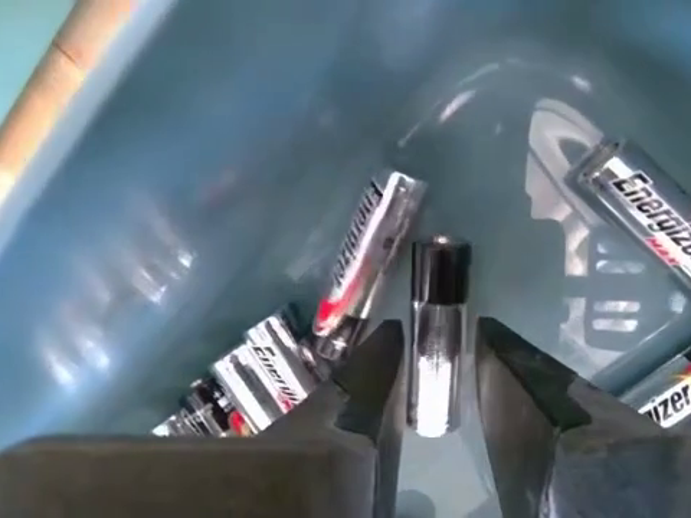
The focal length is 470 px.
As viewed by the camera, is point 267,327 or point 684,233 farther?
point 267,327

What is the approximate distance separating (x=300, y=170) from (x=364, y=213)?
0.03m

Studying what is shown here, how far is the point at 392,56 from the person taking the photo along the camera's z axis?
0.382ft

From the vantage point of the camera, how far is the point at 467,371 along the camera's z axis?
0.396ft

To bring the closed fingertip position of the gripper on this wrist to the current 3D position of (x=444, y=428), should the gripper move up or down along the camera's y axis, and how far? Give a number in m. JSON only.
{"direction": "down", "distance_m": 0.022}

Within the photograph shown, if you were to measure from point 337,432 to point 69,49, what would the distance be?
0.13 meters

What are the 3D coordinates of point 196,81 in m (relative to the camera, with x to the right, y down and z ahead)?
(-0.040, -0.048, 0.130)

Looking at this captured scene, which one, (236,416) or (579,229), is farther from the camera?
(236,416)

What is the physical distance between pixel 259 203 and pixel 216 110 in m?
0.03

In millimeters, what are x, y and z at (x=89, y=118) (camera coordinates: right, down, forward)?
(-71, -39, 136)

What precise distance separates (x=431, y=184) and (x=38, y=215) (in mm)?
119

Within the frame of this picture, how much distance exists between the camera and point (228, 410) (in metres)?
0.13

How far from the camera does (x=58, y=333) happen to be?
0.16m

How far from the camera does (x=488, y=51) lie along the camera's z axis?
108 mm

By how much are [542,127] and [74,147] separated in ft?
0.42

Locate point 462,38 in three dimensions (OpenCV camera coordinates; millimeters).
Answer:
(29, -54, 111)

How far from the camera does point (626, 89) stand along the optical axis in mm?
99

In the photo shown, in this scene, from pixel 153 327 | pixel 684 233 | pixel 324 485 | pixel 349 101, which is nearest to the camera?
pixel 324 485

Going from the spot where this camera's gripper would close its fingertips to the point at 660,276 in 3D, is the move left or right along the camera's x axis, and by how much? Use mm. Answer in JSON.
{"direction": "right", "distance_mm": 56}

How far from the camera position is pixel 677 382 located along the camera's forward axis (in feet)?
0.34

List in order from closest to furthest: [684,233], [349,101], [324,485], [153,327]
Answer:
[324,485] → [684,233] → [349,101] → [153,327]

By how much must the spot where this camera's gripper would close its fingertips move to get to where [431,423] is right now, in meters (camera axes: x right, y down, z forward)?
(0.001, 0.021, 0.004)

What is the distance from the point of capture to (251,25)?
0.404 feet

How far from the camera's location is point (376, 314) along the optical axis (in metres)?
0.12

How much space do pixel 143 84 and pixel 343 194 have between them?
2.51 inches

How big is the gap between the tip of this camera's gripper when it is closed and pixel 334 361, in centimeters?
2.9

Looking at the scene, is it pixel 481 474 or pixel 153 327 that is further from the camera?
pixel 153 327
